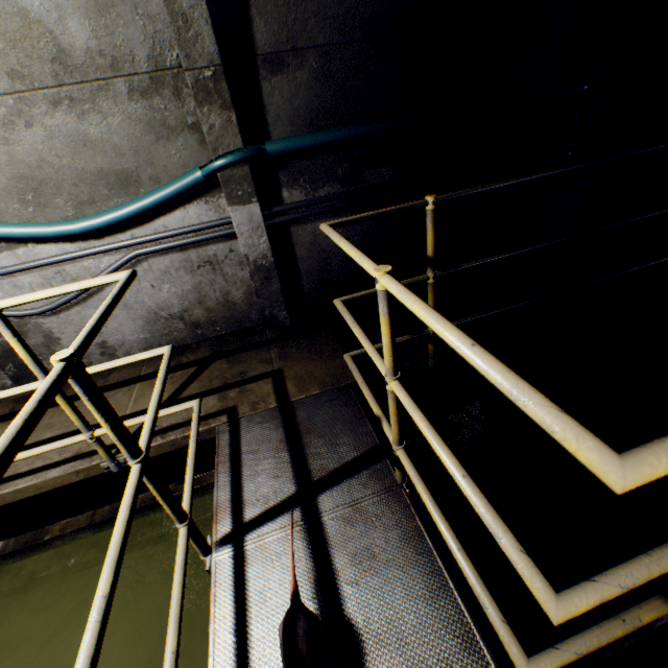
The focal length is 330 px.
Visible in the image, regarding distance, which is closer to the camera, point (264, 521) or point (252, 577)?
point (252, 577)

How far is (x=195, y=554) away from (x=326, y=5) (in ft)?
14.1

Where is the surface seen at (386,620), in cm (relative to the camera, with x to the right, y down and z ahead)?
(22, 118, 137)

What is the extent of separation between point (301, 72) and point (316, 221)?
1.18 meters

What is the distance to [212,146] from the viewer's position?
2594 millimetres

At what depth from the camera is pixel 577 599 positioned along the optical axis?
76 cm

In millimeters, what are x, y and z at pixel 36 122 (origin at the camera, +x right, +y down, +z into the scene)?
(-2129, -1510, 2387)

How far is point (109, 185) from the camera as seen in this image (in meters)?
2.72

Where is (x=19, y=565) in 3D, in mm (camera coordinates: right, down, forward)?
(-2554, 1876, 2711)

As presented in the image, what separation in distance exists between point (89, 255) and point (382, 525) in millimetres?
3090

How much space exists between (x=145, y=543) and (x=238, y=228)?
9.10ft

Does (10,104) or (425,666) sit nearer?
(425,666)

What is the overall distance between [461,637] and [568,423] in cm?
126

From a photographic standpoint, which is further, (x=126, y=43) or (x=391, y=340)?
(x=126, y=43)

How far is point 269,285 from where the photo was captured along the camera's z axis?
10.8 feet

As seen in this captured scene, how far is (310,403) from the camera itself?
253cm

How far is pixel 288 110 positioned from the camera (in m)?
2.78

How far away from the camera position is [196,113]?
2.62 metres

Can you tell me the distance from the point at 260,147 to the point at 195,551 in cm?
334

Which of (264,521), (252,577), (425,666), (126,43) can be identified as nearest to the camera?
(425,666)

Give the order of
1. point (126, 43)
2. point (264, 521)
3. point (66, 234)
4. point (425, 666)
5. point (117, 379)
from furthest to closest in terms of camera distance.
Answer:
point (117, 379) → point (66, 234) → point (126, 43) → point (264, 521) → point (425, 666)

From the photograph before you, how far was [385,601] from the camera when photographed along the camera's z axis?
1428 mm

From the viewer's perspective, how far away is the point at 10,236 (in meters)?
2.59
